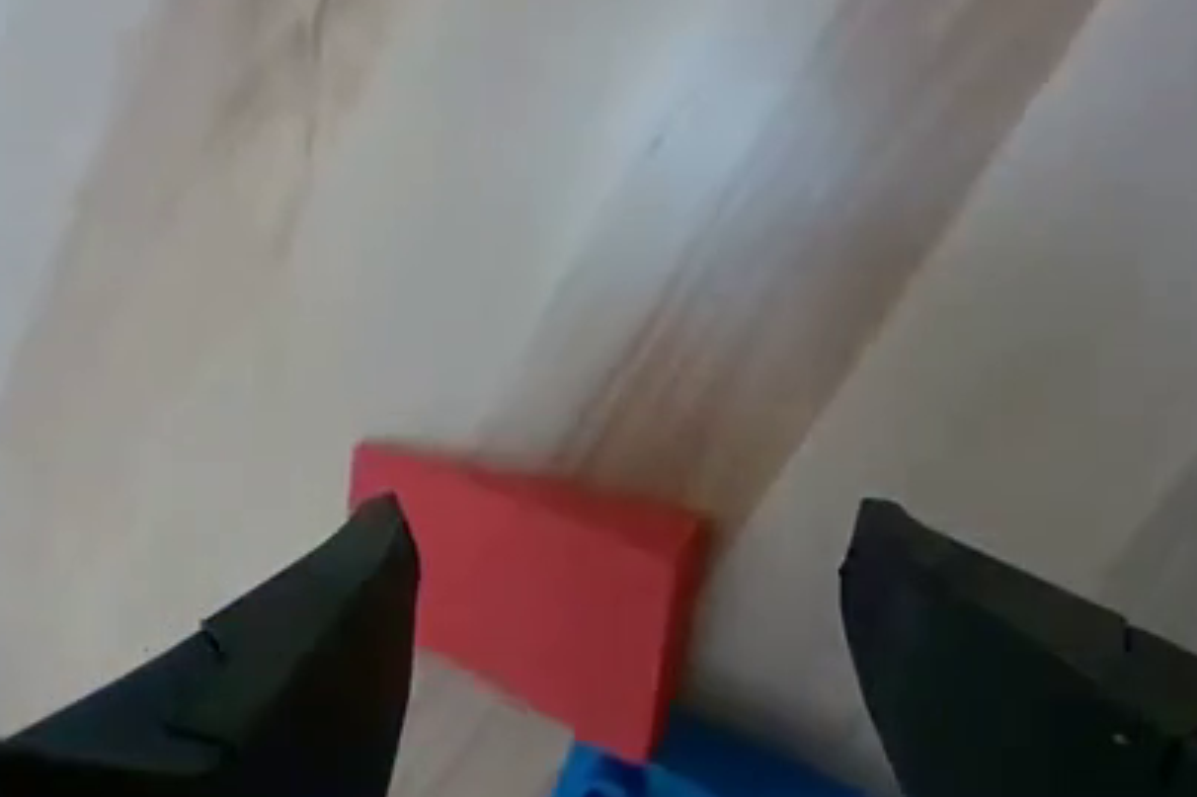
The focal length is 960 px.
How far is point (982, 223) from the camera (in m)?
0.127
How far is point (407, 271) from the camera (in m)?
0.152
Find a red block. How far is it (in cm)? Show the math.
Location: (564, 561)
Edges: (492, 681), (535, 478)
Apparent size = √((535 − 492)² + (681 − 478)²) = 208 px
Physical size ≈ 3.0 cm
Distance = focal length × physical size ÷ apparent size = 960 × 3.0 ÷ 208 = 13.8 cm
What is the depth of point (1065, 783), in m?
0.067
